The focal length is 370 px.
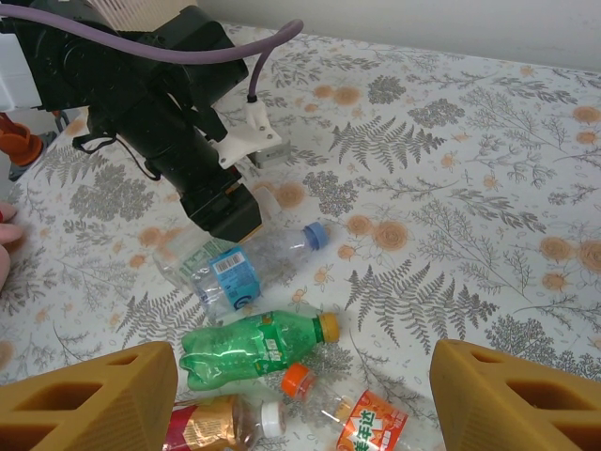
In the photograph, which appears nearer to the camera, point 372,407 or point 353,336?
point 372,407

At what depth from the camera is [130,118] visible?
0.29 meters

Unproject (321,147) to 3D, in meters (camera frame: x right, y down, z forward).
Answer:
(0.029, -0.112, 0.536)

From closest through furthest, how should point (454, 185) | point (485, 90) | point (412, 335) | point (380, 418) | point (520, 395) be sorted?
1. point (520, 395)
2. point (380, 418)
3. point (412, 335)
4. point (454, 185)
5. point (485, 90)

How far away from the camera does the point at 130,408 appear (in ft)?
0.23

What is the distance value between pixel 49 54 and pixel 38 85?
23mm

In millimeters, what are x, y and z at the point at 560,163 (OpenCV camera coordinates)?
(314, -74, 444)

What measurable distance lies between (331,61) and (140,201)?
38.6 centimetres

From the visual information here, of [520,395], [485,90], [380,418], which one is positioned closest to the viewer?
[520,395]

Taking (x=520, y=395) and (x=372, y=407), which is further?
(x=372, y=407)

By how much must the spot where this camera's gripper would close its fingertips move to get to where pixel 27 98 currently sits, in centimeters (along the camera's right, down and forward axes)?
(-18.0, -11.7, 14.7)

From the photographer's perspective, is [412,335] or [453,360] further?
[412,335]

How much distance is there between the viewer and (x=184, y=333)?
1.453ft

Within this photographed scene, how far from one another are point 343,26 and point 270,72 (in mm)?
170

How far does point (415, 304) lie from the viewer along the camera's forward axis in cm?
40.2

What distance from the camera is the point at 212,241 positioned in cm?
41.7

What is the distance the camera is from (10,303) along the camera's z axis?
1.710 feet

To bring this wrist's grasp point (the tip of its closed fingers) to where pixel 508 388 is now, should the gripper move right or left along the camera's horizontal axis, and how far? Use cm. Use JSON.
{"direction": "right", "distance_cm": 3.7}

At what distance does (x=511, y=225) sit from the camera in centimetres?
42.1

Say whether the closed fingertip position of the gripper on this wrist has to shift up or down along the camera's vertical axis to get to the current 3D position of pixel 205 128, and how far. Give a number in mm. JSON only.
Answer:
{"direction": "up", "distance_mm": 121}

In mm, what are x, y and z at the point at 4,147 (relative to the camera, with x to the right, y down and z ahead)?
(-552, -144, 681)

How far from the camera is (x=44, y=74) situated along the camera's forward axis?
0.786 feet

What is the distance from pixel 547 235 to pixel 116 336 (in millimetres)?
523

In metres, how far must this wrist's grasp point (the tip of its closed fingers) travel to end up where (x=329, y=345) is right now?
0.32

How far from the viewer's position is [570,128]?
46.4 centimetres

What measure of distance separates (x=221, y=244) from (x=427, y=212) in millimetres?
249

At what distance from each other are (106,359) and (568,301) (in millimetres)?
430
